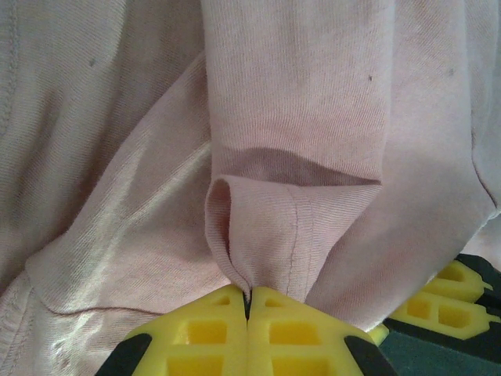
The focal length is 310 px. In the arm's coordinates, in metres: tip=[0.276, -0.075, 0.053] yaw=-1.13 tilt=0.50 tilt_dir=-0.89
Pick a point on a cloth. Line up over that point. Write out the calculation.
Cloth: pixel (303, 149)
Going straight down, the gripper lands at: (209, 253)
Gap right in the image ≈ 0.028 m
Gap up in the image ≈ 0.042 m
Image right, in the arm's axes = (cos(yaw), sin(yaw)) = (cos(-1.13), sin(-1.13)) = (0.427, -0.904)
Image up, in the arm's axes = (-sin(yaw), cos(yaw)) = (0.904, 0.427)
Move = gap right · image right + gap up · image up = 0.028 · (0.427, -0.904) + 0.042 · (0.904, 0.427) = (0.050, -0.007) m
Target = tip + move = (0.276, -0.075) + (0.050, -0.007) = (0.326, -0.082) m
Distance to move = √(0.050² + (-0.007)²) = 0.050 m
Lined up to begin with (within 0.02 m)? 0.050 ≥ 0.02, so no
